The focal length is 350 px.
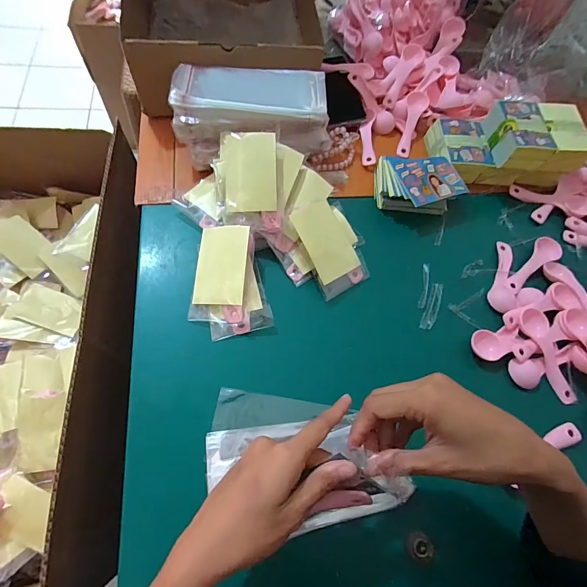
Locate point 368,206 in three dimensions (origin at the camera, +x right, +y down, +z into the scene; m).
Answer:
(0.106, -0.123, 0.492)

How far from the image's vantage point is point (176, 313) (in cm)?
39.2

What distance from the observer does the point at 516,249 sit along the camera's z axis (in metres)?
0.481

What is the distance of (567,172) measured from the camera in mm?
505

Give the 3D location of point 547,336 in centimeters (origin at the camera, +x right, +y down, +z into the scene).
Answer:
(29.7, 5.1, 40.8)

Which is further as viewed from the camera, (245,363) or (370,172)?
(370,172)

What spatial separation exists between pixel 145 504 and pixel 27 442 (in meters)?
0.261

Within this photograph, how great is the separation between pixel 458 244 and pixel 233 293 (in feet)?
1.034

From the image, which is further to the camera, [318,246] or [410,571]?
[318,246]

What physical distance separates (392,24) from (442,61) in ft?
0.329

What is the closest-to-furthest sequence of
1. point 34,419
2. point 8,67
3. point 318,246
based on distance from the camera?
point 318,246 → point 34,419 → point 8,67

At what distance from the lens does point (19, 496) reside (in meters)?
0.428

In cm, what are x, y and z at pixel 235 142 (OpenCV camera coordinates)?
(-6.7, -17.6, 40.7)

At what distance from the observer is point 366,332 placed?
0.412 meters

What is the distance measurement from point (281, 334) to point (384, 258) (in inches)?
6.76

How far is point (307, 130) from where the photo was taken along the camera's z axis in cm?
46.3

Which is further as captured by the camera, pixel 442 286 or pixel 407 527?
pixel 442 286

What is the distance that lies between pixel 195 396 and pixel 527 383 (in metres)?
0.366

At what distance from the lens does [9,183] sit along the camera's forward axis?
692 millimetres

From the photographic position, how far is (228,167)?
412 millimetres

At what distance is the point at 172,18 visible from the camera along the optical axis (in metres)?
0.568

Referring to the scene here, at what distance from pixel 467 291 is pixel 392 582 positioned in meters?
0.319

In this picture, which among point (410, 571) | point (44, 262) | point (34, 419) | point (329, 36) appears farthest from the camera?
point (329, 36)
